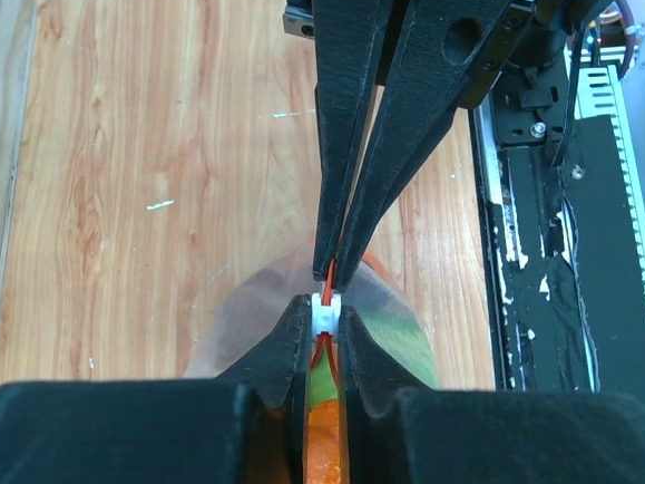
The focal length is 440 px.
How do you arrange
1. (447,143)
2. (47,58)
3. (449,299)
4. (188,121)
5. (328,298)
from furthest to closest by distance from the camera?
(47,58), (188,121), (447,143), (449,299), (328,298)

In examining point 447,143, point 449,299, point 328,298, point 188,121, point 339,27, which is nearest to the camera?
point 339,27

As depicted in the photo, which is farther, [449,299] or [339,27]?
[449,299]

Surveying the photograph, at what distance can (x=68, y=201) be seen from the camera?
1.393 feet

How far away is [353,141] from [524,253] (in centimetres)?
30.7

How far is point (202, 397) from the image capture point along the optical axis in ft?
0.110

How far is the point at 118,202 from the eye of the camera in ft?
1.377

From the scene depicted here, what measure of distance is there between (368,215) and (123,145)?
1.259 ft

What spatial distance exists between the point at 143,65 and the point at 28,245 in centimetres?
21.3

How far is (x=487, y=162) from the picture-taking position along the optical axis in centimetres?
39.6

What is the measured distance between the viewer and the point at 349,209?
0.129 meters

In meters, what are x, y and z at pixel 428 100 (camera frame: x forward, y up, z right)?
(0.108, 0.035, 0.026)

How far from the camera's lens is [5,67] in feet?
1.421

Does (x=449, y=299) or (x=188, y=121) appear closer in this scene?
(x=449, y=299)

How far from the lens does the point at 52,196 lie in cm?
42.7

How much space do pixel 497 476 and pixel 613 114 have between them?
0.461 meters

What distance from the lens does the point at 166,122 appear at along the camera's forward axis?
0.435 meters

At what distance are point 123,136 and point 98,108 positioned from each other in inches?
1.72

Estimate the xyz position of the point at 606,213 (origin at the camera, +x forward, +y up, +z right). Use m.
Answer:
(0.370, 0.025, 0.245)

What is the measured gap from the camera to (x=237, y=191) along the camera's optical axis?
0.411 meters

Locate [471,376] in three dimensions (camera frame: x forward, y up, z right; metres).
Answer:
(0.354, -0.111, 0.124)

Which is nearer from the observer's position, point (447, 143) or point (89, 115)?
point (447, 143)

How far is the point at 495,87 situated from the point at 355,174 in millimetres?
338
